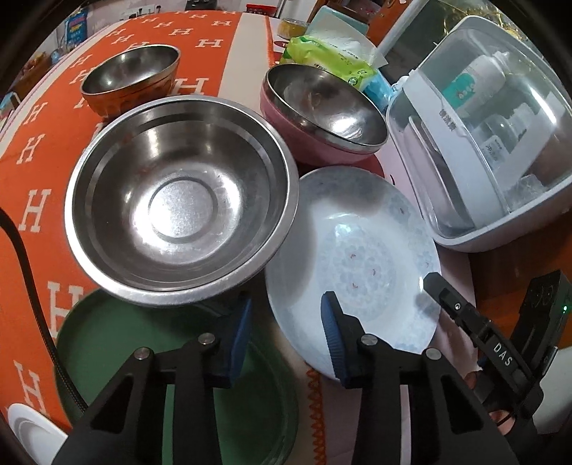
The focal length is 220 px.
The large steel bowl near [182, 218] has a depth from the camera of 15 centimetres.
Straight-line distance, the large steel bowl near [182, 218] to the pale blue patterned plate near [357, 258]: 14 centimetres.
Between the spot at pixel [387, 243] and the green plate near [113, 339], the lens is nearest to the green plate near [113, 339].
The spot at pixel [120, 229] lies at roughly 12 centimetres from the camera.
